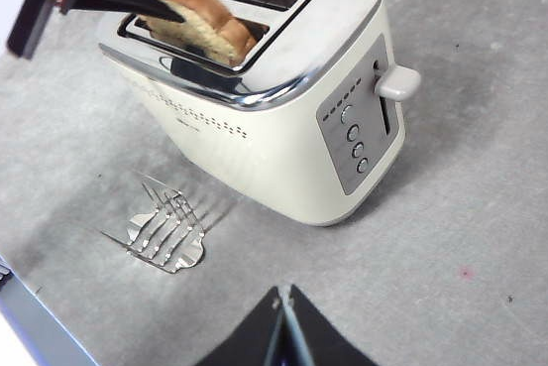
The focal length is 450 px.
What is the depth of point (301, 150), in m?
0.32
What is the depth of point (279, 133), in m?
0.31
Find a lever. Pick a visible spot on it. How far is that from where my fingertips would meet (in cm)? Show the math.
Where the fingertips would meet: pixel (287, 318), depth ~ 12.3 cm
Lever: pixel (397, 80), depth ~ 32.7 cm
Forward = object depth - fingertip depth = 32.7 - 12.3 = 20.4 cm
Right of the fingertips ~ 8.2 cm
Down from the fingertips ~ -12.4 cm
Total distance = sqrt(forward**2 + right**2 + down**2) = sqrt(20.4**2 + 8.2**2 + (-12.4)**2) = 25.2 cm
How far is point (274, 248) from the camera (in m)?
0.43
